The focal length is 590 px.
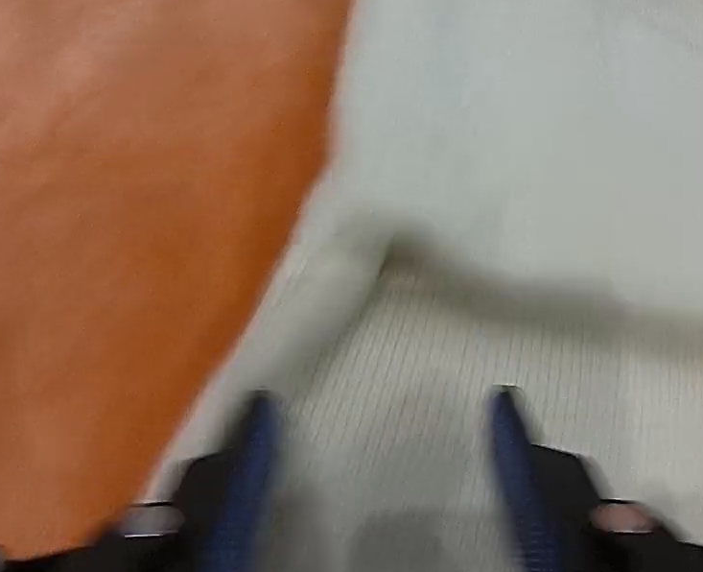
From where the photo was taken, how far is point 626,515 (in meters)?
0.07

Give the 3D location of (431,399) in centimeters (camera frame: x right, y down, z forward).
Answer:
(1.9, 2.7, 13.7)

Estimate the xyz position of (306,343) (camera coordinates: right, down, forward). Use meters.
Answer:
(-0.010, 0.013, 0.135)

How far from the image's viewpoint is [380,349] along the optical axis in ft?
0.47

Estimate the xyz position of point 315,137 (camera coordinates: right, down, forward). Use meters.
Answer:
(-0.012, -0.047, 0.184)

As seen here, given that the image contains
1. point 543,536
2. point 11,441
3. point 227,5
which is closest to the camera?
point 543,536

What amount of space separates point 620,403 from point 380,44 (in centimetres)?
12.3

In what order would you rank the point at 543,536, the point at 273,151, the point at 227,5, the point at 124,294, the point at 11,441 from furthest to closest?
the point at 227,5, the point at 273,151, the point at 124,294, the point at 11,441, the point at 543,536

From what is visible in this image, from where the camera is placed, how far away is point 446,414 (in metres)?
0.14

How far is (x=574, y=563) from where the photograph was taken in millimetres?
70

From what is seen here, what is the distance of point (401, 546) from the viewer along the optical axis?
12.0cm

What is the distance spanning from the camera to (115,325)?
0.472ft

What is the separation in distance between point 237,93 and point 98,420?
0.12 m

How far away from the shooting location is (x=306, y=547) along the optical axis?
0.12 m

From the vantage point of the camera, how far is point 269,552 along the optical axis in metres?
0.12

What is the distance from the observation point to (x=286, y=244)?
6.39 inches

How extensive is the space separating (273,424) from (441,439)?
0.05 metres

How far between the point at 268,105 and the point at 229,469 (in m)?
0.14

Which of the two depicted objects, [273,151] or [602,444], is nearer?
[602,444]

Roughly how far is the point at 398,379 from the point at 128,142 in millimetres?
113

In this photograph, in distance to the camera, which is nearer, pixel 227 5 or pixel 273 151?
pixel 273 151

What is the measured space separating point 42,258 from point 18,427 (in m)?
0.05
